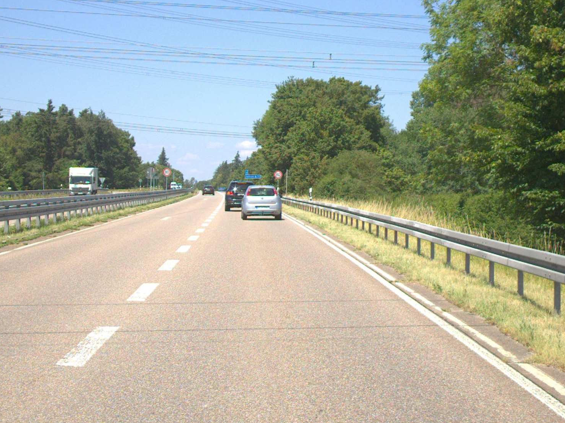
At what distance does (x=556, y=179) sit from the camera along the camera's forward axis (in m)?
27.4

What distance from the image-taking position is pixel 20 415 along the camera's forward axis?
861 cm

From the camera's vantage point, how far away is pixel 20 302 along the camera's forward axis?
54.0ft

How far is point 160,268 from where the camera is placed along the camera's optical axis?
22.7m

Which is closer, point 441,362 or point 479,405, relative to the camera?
point 479,405

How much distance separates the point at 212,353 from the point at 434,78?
26.3 m

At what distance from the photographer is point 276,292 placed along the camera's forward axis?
1834 cm

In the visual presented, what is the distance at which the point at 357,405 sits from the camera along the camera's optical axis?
904cm

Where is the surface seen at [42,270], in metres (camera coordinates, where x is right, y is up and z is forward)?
(-4.09, -1.00, 22.39)

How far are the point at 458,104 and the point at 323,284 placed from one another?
1772 cm

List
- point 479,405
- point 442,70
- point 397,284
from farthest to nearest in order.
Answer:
point 442,70, point 397,284, point 479,405

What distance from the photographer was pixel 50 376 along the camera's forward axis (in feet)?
33.7

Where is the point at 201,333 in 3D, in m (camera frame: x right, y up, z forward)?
(-0.82, -1.23, 13.30)

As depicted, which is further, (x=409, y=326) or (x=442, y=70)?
(x=442, y=70)

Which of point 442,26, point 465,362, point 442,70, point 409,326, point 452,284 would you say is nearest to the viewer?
point 465,362

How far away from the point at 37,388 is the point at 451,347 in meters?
4.16

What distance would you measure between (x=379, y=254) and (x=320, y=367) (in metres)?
16.6

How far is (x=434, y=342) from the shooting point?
12.6m

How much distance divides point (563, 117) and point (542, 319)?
13678 mm

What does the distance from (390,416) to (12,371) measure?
3.45m

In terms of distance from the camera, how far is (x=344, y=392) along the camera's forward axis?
9588 millimetres

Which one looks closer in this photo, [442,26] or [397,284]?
[397,284]

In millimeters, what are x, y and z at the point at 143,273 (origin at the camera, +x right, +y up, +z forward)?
(-2302, -1021, 21647)
